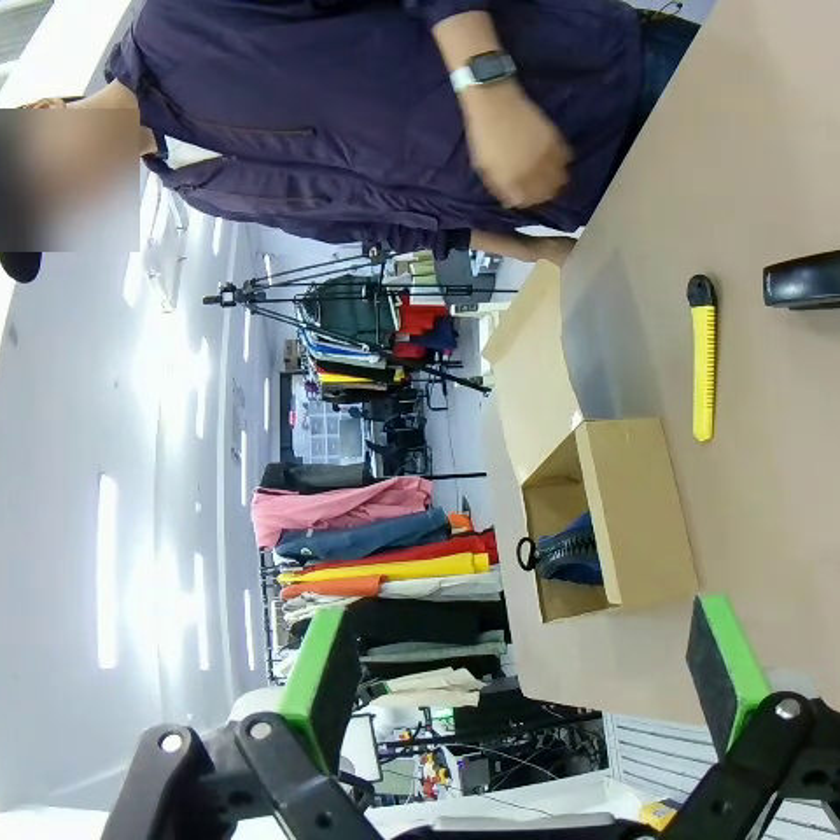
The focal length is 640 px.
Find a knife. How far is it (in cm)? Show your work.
Location: (700, 359)
Edge pixels: (700, 275), (708, 439)
Span in pixels = sqrt((708 - 700)**2 + (439 - 275)**2) = 164 px
Physical span ~ 14.3 cm
Distance = focal length * physical span / span in pixels = 640 * 14.3 / 164 = 55.8 cm
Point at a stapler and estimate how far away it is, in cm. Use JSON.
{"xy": [839, 277], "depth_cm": 32.0}
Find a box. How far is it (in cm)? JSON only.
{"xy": [632, 508], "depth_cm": 58.7}
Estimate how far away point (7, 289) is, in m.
2.12
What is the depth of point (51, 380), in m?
2.57
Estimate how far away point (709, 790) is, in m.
0.08
